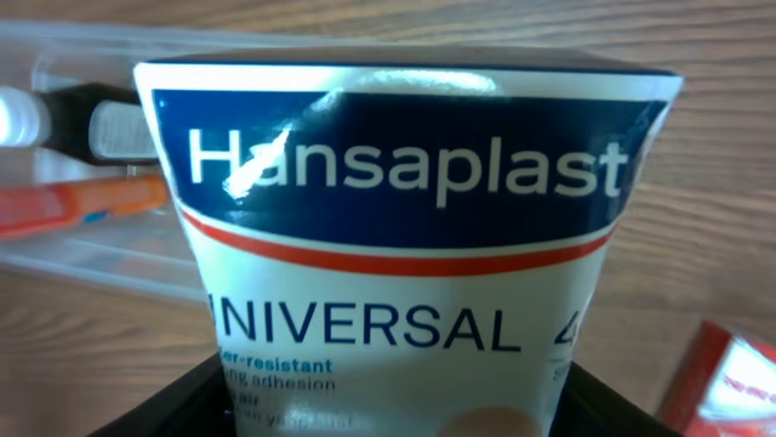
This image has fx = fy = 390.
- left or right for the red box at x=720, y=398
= right
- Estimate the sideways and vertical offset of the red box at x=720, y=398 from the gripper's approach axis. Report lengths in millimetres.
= right 198; down 122
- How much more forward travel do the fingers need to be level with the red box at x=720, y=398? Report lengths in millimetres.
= 95
